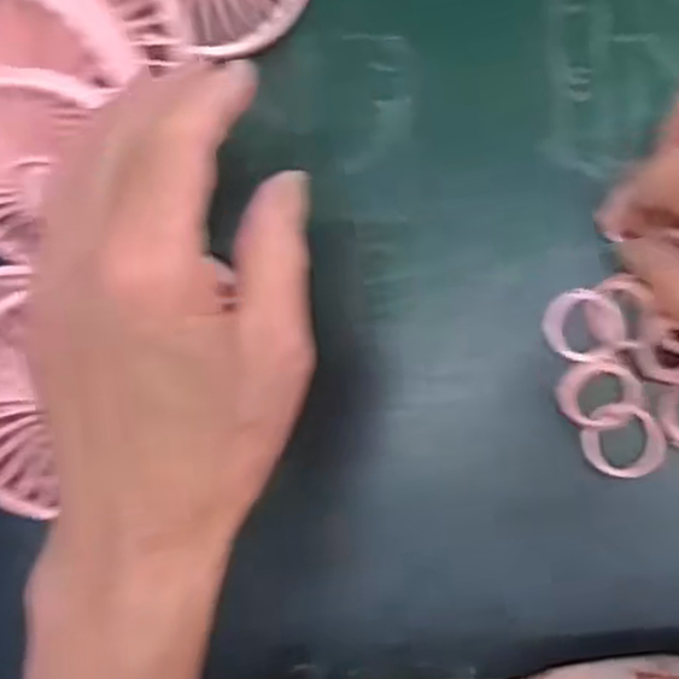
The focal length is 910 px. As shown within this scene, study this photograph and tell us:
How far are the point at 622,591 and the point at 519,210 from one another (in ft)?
0.503

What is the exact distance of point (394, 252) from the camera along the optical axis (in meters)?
0.361

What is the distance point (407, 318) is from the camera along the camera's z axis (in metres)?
0.364

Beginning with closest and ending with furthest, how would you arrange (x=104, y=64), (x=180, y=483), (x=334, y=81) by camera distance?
(x=180, y=483) → (x=104, y=64) → (x=334, y=81)

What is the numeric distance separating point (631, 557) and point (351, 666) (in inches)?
4.60

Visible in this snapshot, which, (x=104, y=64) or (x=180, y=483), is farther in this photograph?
(x=104, y=64)

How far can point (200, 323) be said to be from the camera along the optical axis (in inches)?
9.71

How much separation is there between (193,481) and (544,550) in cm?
16.2

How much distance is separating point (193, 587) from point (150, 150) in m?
0.122

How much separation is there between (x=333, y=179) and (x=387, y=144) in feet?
0.086

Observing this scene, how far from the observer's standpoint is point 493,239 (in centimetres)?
36.0

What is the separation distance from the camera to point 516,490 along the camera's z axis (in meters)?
0.355

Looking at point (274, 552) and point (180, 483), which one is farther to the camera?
point (274, 552)

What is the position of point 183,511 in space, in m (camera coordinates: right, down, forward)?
(-0.041, 0.046, 0.248)

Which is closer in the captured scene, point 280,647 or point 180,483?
point 180,483

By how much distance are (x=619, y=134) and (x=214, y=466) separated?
0.689ft

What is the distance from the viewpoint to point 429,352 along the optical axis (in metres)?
0.364

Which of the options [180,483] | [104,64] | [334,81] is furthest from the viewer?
[334,81]

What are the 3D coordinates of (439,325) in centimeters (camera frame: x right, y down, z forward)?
(4.1, -0.6, 36.3)

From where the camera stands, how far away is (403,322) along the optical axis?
364mm

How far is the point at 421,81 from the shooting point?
14.44 inches

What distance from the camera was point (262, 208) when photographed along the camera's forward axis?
0.944ft

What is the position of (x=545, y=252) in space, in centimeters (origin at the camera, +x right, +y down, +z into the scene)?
(8.4, -3.5, 35.9)
